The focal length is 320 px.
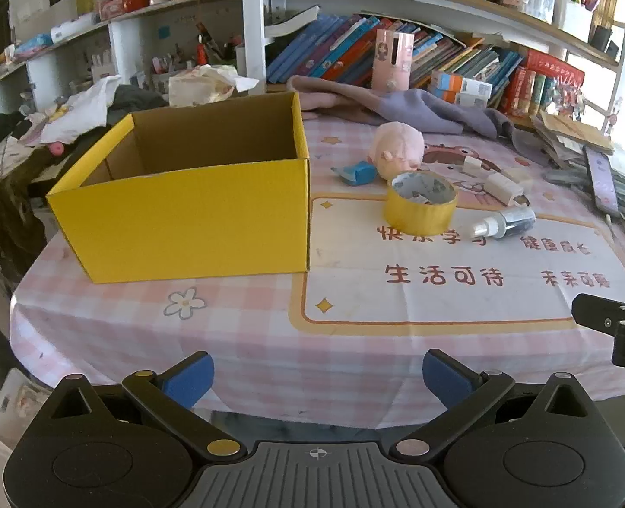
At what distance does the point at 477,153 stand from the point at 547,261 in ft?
0.990

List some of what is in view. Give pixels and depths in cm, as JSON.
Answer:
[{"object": "yellow box", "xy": [180, 202], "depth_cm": 23.9}]

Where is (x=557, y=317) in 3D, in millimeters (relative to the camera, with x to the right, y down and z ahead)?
(259, 63, 263)

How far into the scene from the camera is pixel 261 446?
58 millimetres

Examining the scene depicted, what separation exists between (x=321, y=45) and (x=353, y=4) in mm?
225

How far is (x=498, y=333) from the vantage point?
0.831 ft

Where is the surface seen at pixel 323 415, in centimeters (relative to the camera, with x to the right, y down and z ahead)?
(1.1, 17.1, 31.0)

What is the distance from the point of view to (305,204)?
254 mm

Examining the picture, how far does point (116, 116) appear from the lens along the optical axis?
0.585 meters

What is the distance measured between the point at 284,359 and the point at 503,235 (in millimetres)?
308

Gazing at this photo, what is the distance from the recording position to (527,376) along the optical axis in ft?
0.804

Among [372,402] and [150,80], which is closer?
[372,402]

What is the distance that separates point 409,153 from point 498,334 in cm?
25.0

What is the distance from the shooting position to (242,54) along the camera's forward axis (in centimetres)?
65.4

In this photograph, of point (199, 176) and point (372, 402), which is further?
point (372, 402)

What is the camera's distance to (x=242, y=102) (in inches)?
14.89

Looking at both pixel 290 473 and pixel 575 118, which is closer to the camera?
pixel 290 473

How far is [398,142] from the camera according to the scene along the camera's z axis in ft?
1.302
